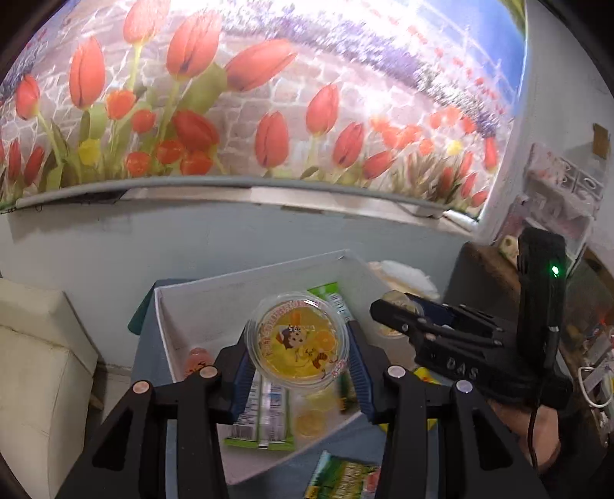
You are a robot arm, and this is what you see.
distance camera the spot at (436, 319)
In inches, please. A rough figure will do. 8 inches
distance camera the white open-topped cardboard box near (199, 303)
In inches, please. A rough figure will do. 10 inches
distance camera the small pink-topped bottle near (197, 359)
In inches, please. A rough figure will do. 10 inches
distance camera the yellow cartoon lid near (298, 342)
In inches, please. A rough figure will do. 4 inches
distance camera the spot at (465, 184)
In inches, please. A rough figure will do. 22 inches
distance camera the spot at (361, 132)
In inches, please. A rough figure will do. 15 inches
